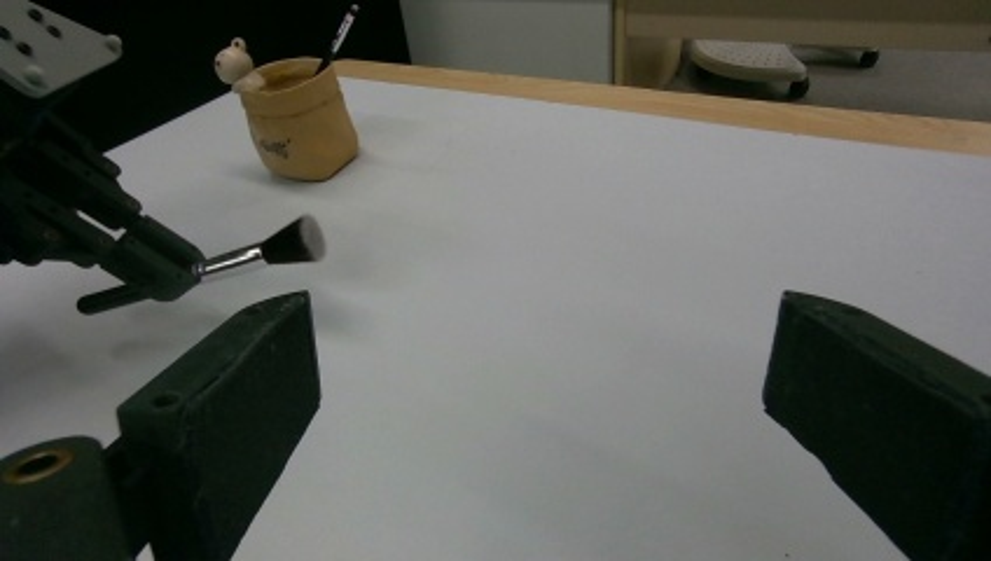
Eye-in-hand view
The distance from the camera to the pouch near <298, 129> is 384 millimeters.
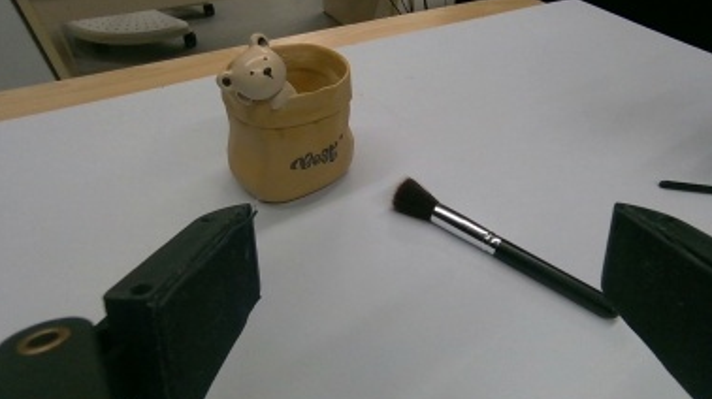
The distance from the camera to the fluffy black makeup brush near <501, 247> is 246 millimeters.
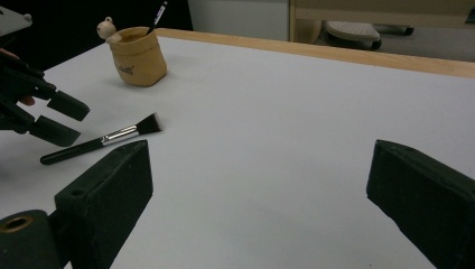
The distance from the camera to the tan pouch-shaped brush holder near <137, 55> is 375 millimeters.
